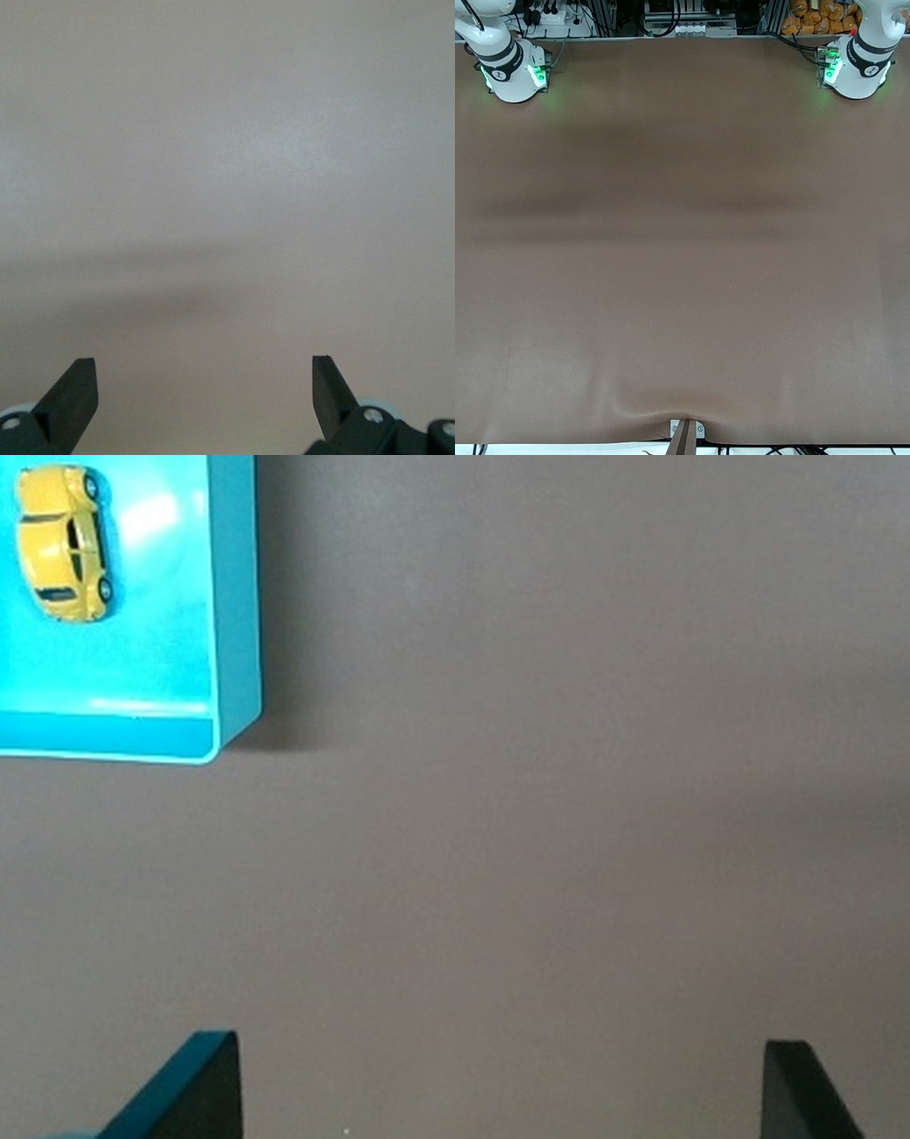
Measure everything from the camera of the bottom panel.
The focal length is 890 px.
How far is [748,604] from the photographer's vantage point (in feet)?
1.935

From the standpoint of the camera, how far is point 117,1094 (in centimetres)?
75.3

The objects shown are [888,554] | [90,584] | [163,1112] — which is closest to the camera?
[163,1112]

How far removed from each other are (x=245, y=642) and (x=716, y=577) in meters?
0.322

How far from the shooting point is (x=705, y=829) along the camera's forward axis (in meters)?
0.633

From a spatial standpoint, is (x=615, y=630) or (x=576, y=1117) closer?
(x=615, y=630)

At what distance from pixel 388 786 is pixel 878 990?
39.8 centimetres

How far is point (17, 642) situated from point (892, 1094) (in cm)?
73.7

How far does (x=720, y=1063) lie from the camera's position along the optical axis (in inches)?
26.60

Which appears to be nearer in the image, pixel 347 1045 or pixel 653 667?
pixel 653 667

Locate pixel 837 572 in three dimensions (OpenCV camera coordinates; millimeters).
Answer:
(262, -153, 576)

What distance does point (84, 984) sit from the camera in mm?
732

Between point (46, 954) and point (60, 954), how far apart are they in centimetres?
1.1

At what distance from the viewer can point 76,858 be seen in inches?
27.83

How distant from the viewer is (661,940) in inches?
25.89

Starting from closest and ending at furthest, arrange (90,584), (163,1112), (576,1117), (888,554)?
(163,1112), (888,554), (90,584), (576,1117)

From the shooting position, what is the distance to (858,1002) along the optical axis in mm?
648

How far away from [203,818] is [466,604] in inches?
9.96

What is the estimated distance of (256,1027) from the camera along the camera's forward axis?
0.722 m

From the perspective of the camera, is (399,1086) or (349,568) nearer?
(349,568)

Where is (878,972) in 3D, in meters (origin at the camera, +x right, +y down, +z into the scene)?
(0.318, 0.132, 0.640)

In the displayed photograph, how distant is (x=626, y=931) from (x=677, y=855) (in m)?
0.070

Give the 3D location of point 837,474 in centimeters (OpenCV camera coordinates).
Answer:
(25.6, -21.6, 56.0)
